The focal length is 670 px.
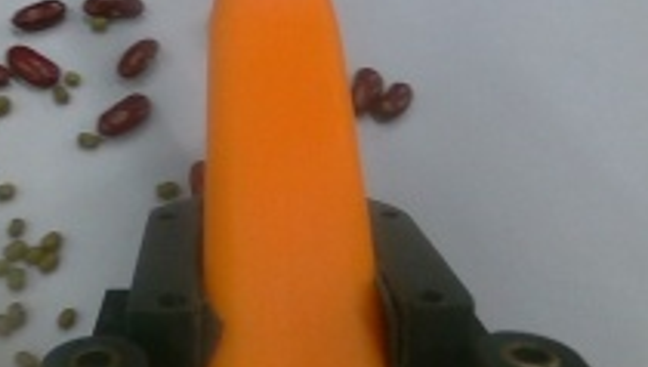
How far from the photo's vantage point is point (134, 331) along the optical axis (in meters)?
0.074

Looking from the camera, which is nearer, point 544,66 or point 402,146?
point 402,146

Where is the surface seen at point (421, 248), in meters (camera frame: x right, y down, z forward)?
(0.013, 0.009, 0.093)

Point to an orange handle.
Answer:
(282,78)

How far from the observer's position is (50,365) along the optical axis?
66mm

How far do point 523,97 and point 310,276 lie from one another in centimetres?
14.6

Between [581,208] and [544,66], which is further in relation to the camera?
[544,66]

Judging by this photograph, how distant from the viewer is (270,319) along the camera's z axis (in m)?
0.080

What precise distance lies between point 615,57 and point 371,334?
181mm

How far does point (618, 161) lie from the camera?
20.7 cm

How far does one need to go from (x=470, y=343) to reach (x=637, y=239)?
0.443ft

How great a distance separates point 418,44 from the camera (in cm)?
21.3

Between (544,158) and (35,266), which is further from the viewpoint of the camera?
(544,158)

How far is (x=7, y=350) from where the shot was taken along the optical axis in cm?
13.3

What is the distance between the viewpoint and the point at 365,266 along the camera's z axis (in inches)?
3.38

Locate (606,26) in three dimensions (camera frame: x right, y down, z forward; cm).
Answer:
(9.0, -5.1, 23.8)

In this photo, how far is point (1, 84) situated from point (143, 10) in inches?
1.87

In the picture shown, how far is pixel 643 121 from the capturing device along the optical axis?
0.218 m
